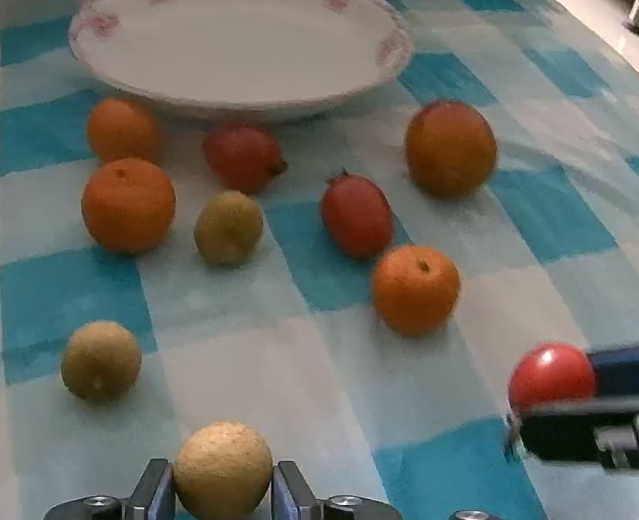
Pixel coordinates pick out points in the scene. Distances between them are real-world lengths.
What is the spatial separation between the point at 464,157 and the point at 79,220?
157mm

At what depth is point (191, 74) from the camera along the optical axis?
0.916 feet

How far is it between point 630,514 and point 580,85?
27.0 centimetres

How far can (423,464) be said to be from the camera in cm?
17.0

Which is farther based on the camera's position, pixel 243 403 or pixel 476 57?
pixel 476 57

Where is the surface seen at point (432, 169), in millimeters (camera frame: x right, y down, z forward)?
(47, -38, 237)

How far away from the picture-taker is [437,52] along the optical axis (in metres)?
0.337

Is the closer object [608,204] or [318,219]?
[318,219]

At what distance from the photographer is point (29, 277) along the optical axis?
7.63 inches

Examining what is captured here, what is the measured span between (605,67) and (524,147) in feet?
0.509

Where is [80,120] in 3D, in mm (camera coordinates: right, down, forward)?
(-112, -70, 257)

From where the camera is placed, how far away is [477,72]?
0.328 metres

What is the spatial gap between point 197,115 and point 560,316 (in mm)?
167

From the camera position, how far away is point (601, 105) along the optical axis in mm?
329

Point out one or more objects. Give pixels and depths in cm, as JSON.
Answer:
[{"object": "tan longan", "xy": [222, 472], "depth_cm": 12.9}]

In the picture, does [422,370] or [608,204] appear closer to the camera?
[422,370]

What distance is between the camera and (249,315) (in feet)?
0.646

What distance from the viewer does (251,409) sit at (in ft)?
0.572
